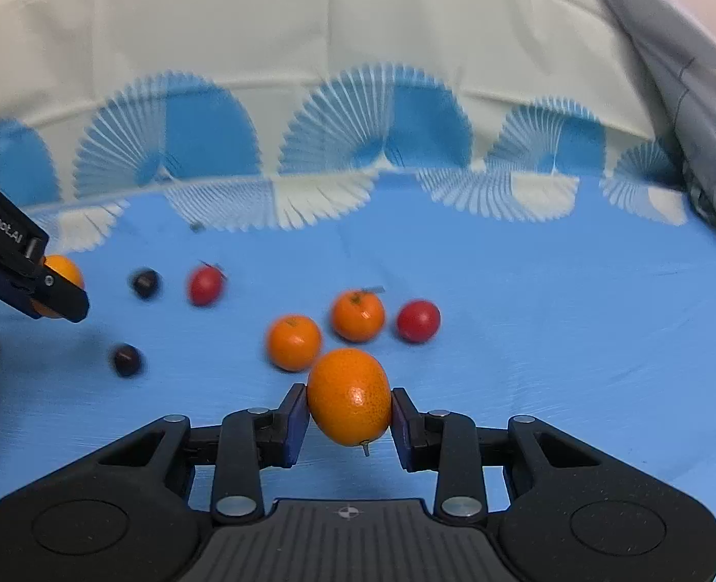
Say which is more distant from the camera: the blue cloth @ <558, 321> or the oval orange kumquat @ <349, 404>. blue cloth
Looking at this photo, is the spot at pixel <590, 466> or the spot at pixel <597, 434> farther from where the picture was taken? spot at pixel <597, 434>
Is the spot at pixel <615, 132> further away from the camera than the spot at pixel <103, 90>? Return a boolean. True
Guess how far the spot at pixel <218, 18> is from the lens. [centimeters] 36.9
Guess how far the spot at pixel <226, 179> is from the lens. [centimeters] 45.9
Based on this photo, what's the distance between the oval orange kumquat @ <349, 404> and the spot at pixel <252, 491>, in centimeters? 6.2
